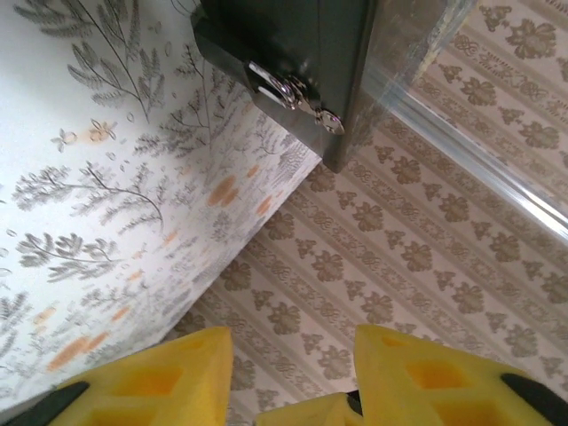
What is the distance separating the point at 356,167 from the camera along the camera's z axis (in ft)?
2.579

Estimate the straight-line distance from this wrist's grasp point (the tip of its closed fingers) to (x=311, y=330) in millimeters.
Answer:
654

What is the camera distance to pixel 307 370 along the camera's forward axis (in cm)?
69.7

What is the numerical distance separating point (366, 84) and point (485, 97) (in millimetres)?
654

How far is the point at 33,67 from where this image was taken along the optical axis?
4.39 inches

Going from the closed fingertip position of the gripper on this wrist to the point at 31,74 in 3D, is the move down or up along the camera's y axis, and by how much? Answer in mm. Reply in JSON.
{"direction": "up", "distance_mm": 80}

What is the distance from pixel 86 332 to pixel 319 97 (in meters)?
0.301

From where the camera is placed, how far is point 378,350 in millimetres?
74

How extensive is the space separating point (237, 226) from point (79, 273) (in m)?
0.298

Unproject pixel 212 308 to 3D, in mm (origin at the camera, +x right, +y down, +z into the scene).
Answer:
(-155, 197, 717)

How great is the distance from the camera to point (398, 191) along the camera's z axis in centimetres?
77.6

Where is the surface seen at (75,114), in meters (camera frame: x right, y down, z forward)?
(-0.085, -0.040, 0.138)

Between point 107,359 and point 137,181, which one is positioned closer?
point 137,181

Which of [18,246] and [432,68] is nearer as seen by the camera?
[18,246]

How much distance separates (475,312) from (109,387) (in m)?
0.809

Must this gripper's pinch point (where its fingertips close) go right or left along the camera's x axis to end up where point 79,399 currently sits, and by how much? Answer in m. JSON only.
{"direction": "left", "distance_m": 0.038}

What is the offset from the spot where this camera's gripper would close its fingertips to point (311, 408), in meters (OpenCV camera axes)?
(0.006, 0.030, 0.019)

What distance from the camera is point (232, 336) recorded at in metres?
0.707

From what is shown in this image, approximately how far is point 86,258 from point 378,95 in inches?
7.91

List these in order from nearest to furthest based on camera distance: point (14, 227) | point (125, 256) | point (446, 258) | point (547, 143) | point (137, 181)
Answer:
point (14, 227), point (137, 181), point (125, 256), point (547, 143), point (446, 258)

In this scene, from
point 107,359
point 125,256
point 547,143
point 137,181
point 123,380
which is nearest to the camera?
point 123,380

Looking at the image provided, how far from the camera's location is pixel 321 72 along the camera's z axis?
117 millimetres

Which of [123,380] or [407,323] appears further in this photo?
[407,323]

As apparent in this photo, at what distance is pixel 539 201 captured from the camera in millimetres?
743

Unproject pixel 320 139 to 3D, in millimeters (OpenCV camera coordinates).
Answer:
(20, -43, 201)

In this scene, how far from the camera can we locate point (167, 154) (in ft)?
0.713

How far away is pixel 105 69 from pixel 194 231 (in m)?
0.245
